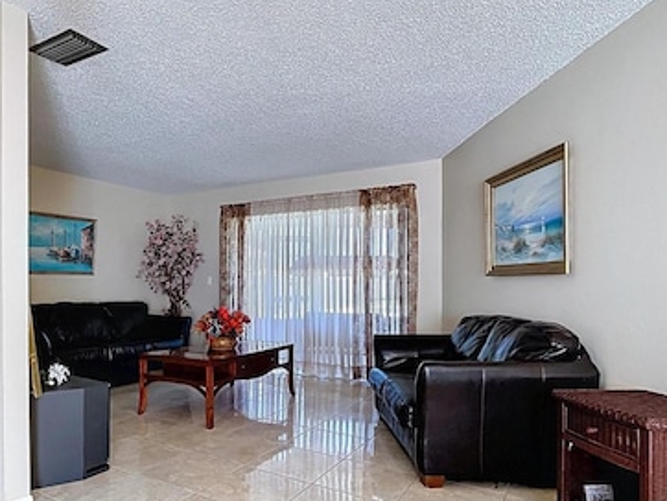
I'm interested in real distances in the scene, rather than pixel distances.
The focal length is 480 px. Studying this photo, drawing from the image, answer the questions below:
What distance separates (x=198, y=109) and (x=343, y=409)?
2722 mm

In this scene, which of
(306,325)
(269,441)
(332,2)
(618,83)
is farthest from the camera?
(306,325)

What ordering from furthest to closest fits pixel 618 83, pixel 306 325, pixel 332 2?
1. pixel 306 325
2. pixel 618 83
3. pixel 332 2

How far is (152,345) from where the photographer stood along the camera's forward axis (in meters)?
5.15

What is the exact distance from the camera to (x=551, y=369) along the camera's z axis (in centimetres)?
259

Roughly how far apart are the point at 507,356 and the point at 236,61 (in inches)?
90.3

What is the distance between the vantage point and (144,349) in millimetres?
4968

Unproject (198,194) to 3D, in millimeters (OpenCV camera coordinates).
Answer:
(-1915, -765, 6470)

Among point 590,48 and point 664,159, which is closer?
point 664,159

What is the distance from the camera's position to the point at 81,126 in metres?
3.70

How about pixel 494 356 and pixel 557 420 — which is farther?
pixel 494 356

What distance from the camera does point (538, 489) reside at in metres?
2.65

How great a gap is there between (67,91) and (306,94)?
1.61 metres

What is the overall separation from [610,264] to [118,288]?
539 cm

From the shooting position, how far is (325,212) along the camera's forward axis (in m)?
5.72

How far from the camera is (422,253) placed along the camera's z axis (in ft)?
17.3

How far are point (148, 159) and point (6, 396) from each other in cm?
323

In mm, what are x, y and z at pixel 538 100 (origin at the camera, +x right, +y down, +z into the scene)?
(1278, -952, 3399)

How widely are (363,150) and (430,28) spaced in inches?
85.9

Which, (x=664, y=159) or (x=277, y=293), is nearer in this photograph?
(x=664, y=159)

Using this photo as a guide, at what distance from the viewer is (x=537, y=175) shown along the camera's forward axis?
132 inches

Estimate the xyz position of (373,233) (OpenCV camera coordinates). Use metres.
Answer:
(0.38, -0.18, 5.45)

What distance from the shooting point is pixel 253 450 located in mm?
3001
